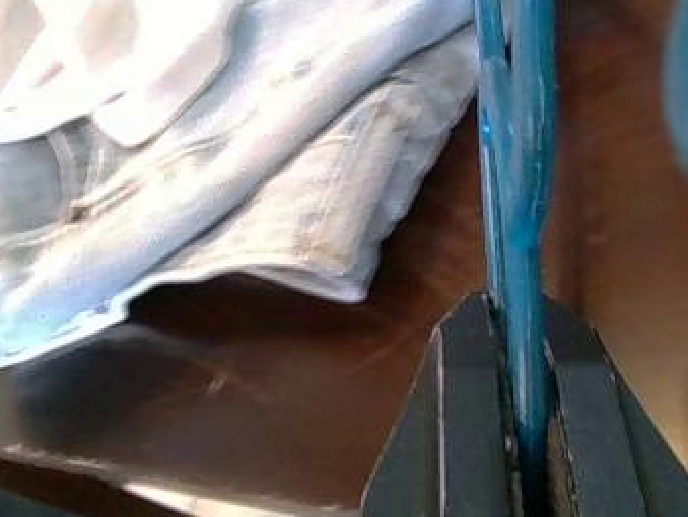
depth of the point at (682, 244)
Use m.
0.180 metres

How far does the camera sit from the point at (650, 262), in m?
0.184 metres

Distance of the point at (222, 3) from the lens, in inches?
11.6 inches

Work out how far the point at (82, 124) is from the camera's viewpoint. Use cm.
30.6 centimetres

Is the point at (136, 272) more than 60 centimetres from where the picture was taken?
no

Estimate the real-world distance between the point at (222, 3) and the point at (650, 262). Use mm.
186 millimetres

